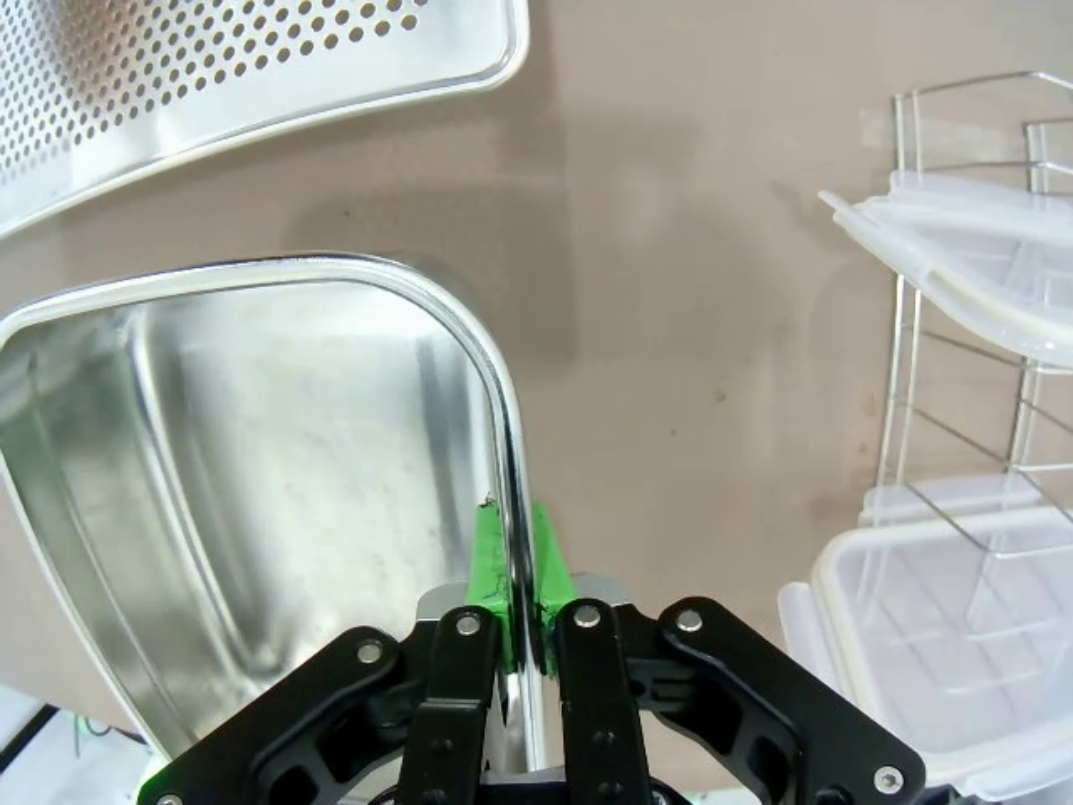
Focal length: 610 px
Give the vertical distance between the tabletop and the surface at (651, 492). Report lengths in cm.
0.0
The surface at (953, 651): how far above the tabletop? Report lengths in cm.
10.2
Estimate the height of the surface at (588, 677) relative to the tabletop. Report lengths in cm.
20.1
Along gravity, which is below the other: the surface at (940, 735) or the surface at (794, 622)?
surface at (794, 622)
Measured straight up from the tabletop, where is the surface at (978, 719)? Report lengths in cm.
13.6
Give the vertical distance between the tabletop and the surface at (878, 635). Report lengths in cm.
8.8
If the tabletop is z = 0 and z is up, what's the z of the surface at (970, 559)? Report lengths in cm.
5.2
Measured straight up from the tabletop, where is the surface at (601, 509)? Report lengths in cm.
0.0
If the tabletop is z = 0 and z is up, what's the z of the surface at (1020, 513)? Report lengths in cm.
2.7
